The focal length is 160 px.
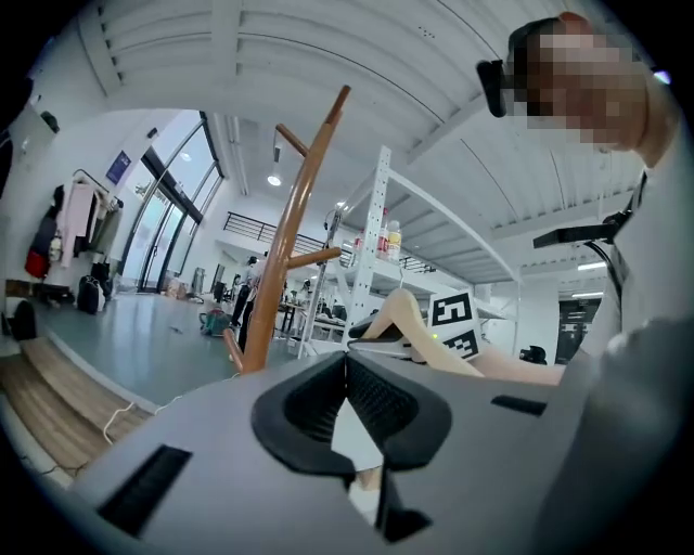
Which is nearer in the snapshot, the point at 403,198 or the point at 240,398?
the point at 240,398

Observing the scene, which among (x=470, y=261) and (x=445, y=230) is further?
(x=470, y=261)

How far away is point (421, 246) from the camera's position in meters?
1.29

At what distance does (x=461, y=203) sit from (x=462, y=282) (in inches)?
46.01

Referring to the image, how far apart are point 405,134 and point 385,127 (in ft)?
0.69

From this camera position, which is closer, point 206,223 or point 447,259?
point 447,259

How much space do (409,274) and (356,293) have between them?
0.797ft

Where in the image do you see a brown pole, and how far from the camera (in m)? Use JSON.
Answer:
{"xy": [285, 249], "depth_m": 0.222}

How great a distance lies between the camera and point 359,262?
514 mm

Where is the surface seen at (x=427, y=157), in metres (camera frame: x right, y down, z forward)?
(0.782, -1.138, 1.289)

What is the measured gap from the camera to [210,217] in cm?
447.0

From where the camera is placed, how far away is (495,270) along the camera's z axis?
1367 millimetres

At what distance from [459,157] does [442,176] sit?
32.1 centimetres

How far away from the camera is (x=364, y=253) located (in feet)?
1.70

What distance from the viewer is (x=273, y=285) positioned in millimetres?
207

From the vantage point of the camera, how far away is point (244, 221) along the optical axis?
5.48 m

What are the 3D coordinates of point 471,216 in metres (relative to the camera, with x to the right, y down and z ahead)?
(2.017, -0.961, 2.204)

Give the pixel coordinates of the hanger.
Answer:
[418,326]

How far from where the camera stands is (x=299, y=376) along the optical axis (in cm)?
7.2
